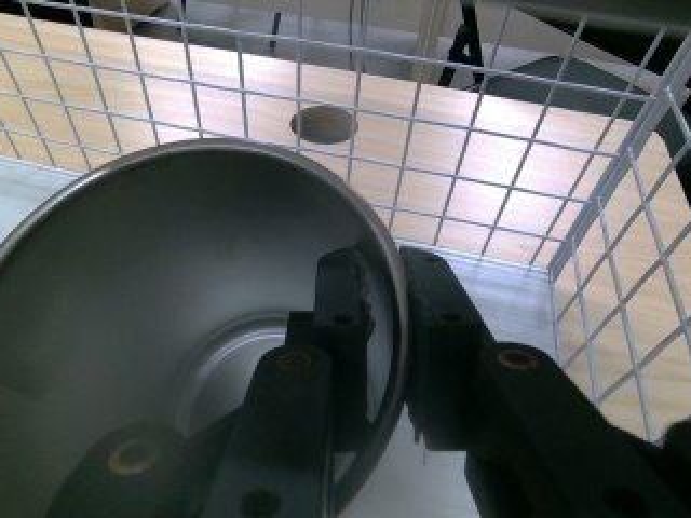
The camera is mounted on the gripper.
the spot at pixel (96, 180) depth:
11.9 centimetres
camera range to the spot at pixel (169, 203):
13.8 centimetres
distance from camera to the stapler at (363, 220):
no stapler visible
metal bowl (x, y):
(150, 324)
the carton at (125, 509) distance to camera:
not in this picture
